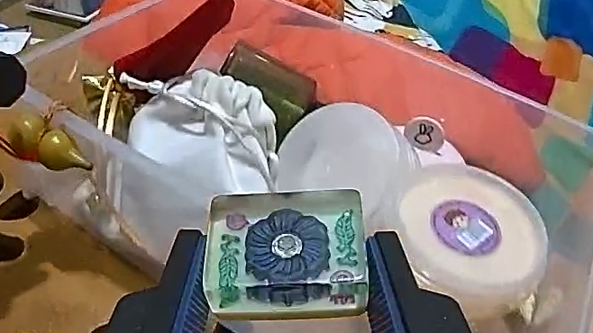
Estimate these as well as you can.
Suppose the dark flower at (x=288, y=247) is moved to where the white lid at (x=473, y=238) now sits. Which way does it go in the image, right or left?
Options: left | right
right
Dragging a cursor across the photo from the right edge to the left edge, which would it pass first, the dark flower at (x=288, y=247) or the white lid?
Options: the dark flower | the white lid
the white lid
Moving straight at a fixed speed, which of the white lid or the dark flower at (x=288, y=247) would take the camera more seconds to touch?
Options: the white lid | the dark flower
the white lid
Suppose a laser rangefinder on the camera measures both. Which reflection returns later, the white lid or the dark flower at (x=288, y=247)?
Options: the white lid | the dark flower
the white lid
